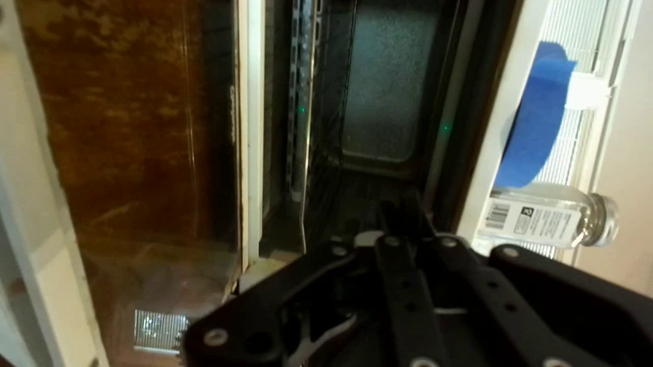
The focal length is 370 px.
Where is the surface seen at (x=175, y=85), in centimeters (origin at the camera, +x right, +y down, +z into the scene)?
(-8.8, -5.7, 21.3)

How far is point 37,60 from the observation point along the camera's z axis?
0.433 feet

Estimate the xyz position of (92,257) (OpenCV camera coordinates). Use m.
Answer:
(-0.110, 0.034, 0.174)

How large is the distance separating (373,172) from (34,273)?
0.408m

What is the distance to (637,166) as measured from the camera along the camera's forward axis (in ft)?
6.938

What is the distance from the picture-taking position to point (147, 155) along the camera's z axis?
20.1 cm

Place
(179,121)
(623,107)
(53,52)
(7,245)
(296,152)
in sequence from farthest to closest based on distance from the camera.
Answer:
1. (623,107)
2. (296,152)
3. (179,121)
4. (53,52)
5. (7,245)

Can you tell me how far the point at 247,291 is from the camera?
100mm

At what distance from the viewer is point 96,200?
17.1cm

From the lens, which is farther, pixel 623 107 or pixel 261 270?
pixel 623 107

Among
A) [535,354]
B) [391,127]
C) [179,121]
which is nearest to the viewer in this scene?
[535,354]

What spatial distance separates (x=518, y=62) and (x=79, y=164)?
230mm

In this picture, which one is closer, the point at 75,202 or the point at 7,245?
the point at 7,245

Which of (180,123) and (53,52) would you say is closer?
(53,52)

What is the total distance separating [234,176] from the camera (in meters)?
0.267

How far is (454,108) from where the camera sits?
1.044 ft

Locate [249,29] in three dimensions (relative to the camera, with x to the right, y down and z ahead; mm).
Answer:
(-49, -94, 226)

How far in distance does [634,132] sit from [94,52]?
8.729 ft

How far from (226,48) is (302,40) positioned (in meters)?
0.084

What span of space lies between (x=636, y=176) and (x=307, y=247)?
8.240 feet

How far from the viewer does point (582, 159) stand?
2109mm

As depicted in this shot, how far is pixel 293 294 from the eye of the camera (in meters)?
0.098

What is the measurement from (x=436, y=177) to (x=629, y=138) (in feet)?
7.838
